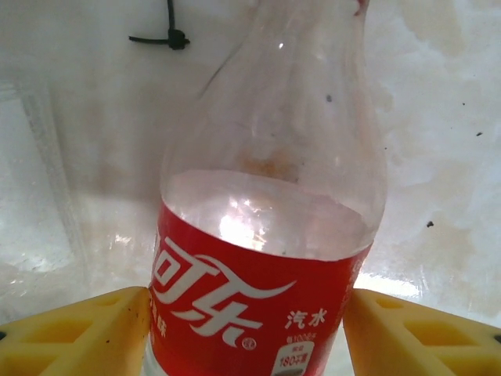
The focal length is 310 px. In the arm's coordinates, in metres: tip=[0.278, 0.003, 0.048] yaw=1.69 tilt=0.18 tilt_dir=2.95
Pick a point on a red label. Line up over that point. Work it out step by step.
Red label: at (257, 305)
Spot straight below the gripper: (247, 303)
Gap right in the picture ≈ 0.001 m
Gap up in the picture ≈ 0.014 m
Picture right, in the arm's axes = (cos(yaw), sin(yaw)) = (cos(1.69), sin(1.69)) = (-0.119, 0.993)
Picture up, in the arm's axes = (-sin(yaw), cos(yaw)) = (-0.993, -0.119)
Move = gap right × picture right + gap up × picture up = 0.001 × (-0.119, 0.993) + 0.014 × (-0.993, -0.119) = (-0.014, -0.001) m
New position = tip + move = (0.278, 0.003) + (-0.014, -0.001) = (0.264, 0.002) m
Distance to move = √((-0.014)² + (-0.001)²) = 0.014 m
Lined up before moving (within 0.02 m)? 0.014 < 0.02, so yes
